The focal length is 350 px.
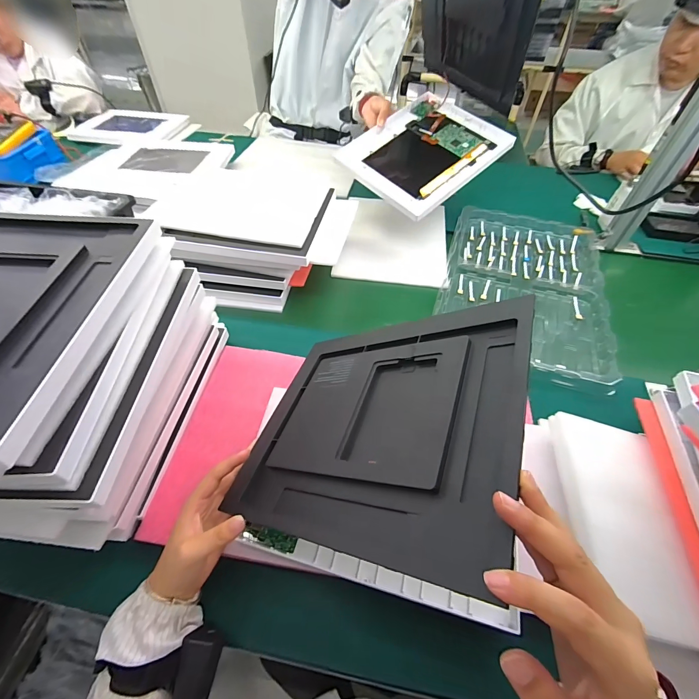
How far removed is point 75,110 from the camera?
1.140m

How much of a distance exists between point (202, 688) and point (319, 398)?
0.287 m

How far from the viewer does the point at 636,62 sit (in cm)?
99.5

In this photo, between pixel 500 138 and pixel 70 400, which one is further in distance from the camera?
pixel 500 138

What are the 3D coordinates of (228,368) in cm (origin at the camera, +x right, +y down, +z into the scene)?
(-19.1, 3.0, 54.5)

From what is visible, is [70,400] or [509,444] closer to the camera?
[509,444]

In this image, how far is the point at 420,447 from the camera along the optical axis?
27.7cm

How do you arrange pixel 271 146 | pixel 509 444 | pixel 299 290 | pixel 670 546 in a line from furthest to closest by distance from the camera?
pixel 271 146 → pixel 299 290 → pixel 670 546 → pixel 509 444

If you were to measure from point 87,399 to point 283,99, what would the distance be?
110.4 centimetres

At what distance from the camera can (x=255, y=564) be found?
38.8 cm

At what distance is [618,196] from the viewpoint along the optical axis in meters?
0.801

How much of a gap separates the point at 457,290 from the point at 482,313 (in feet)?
1.242

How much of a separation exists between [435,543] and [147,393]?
1.014ft

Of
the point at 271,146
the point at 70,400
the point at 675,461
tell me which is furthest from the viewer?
the point at 271,146

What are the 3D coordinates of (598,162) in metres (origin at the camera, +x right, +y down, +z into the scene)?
(0.784, -0.590, 1.087)

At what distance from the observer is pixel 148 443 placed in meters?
0.420

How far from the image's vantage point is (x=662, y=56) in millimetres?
917

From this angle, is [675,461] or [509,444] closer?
[509,444]

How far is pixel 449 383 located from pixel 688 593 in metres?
0.325

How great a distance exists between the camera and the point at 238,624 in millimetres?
371

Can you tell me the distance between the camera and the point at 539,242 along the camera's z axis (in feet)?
2.640

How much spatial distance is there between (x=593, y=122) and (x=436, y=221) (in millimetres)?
757

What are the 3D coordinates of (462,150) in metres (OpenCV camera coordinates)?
(0.239, -0.421, 0.731)
